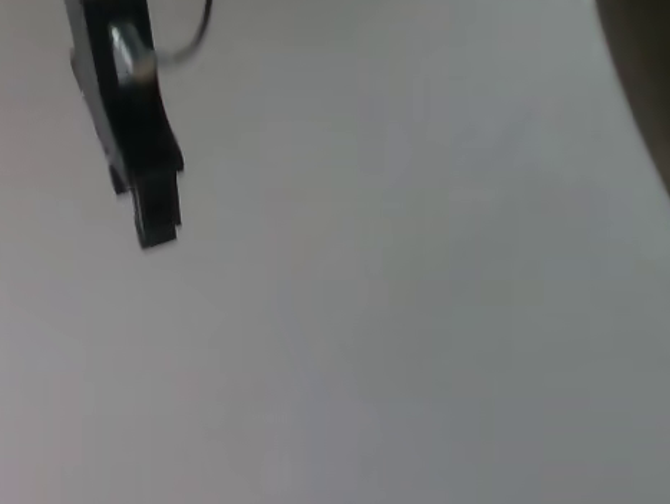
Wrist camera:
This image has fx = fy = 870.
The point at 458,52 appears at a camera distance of 485 mm.
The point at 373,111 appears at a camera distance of 476 mm.
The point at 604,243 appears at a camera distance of 456 mm.
